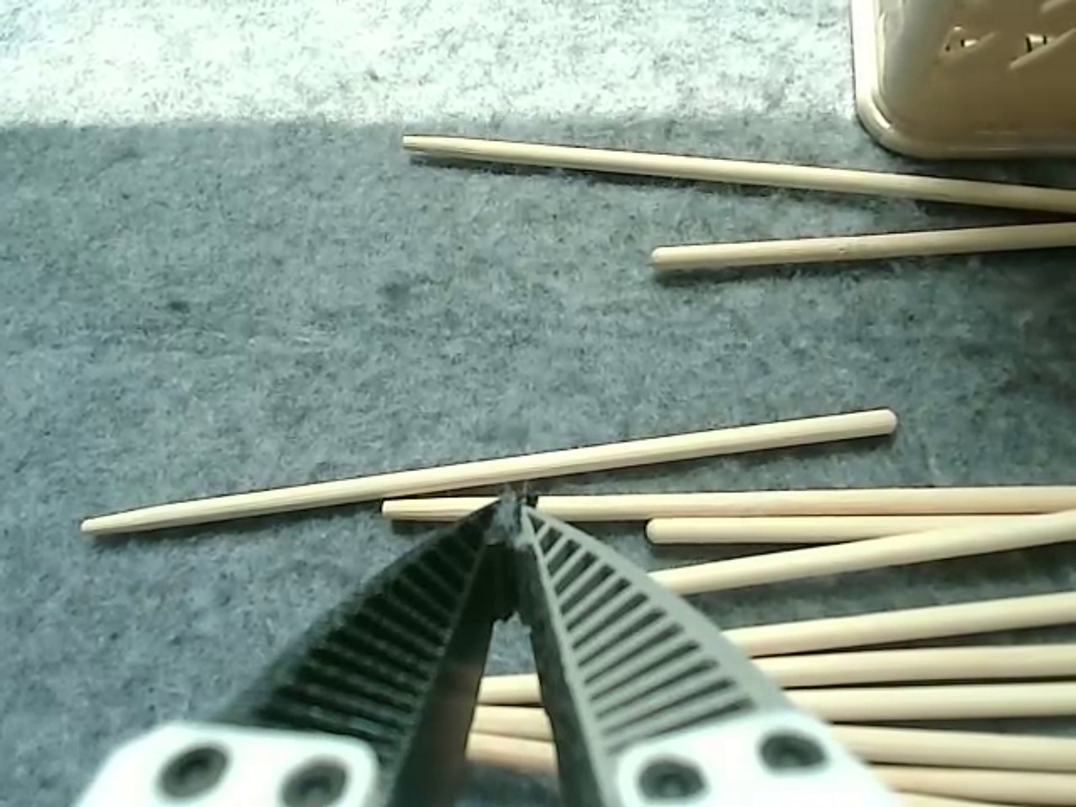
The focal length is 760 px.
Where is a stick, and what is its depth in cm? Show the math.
Position in the image: (490, 473)
Edges: (81, 525), (896, 420)
Size in the image = √((896 - 81)² + (525 - 420)²) = 822 px
Actual size ≈ 19.3 cm
Depth = focal length × actual size / size in the image = 760 × 19.3 / 822 = 17.8 cm
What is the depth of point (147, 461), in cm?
19.4
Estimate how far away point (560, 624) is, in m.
0.098
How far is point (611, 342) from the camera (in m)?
0.190
